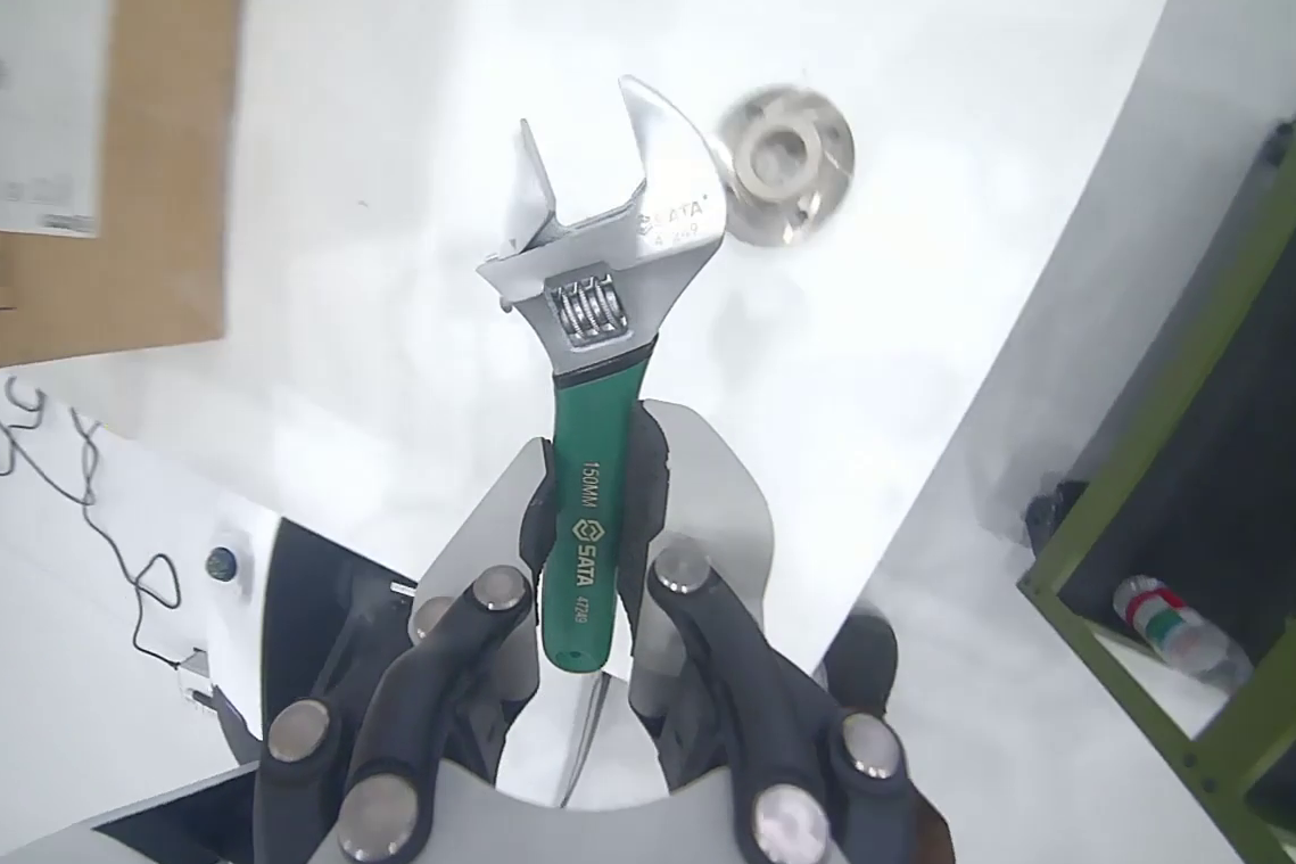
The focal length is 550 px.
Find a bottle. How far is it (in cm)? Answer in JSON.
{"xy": [1170, 623], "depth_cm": 56.1}
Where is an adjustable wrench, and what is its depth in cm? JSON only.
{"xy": [603, 326], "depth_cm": 10.0}
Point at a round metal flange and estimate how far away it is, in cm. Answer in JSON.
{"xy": [784, 165], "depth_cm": 20.1}
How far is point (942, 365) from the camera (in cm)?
21.3
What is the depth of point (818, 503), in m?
0.24
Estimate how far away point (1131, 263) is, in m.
0.65
